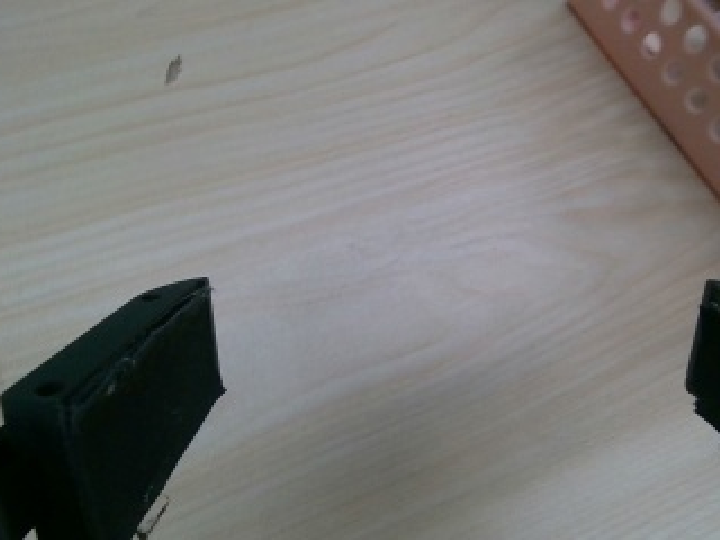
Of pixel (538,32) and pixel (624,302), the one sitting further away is pixel (538,32).
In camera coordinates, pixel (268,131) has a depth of 20.6 centimetres.
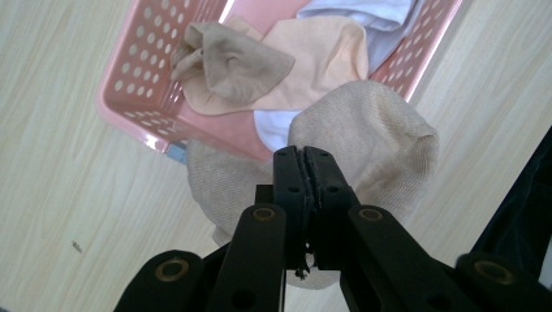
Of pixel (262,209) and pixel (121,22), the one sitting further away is pixel (121,22).
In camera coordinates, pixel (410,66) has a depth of 21.5 centimetres.
